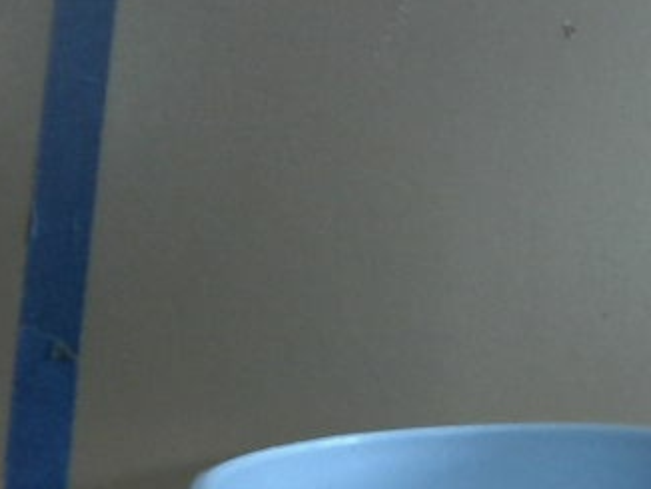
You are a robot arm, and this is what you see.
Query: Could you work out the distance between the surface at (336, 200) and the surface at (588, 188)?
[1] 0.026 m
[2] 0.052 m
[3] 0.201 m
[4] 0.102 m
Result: 2
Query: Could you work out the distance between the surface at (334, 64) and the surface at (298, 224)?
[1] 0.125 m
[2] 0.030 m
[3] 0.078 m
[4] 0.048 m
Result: 2
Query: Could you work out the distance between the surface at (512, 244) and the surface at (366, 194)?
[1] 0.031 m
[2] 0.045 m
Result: 1
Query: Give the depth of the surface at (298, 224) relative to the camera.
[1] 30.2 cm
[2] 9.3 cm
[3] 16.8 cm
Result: 3
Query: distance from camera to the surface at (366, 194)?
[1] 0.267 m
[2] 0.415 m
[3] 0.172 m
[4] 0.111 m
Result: 3
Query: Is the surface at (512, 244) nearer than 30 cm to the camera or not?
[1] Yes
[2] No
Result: 1
